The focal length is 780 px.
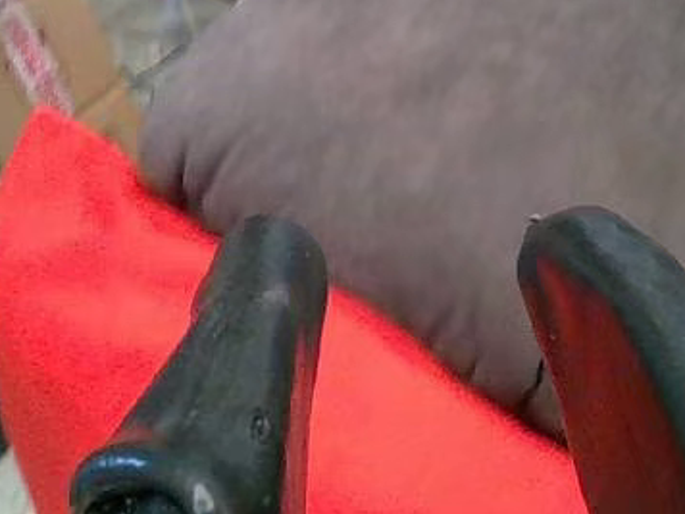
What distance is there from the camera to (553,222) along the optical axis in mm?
97

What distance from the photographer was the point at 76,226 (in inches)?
14.08

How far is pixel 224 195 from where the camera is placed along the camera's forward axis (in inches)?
12.52

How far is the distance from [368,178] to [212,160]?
2.92 inches

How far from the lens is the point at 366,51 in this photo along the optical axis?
303mm

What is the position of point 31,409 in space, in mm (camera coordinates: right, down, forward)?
(-143, 70, 356)

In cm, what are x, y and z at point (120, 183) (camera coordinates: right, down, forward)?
(-10.9, -3.6, 37.3)

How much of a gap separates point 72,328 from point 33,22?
0.818 m

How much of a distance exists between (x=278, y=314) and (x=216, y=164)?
0.825ft

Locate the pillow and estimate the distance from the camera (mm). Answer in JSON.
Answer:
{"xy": [343, 462], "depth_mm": 230}

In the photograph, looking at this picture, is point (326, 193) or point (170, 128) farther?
point (170, 128)

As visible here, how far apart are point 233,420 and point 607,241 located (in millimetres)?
49

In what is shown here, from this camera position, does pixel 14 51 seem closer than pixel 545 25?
No

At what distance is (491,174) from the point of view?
0.900 feet

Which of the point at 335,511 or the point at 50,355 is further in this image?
the point at 50,355

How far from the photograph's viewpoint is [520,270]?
107 millimetres

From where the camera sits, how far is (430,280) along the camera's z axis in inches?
10.87

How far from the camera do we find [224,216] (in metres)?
0.322
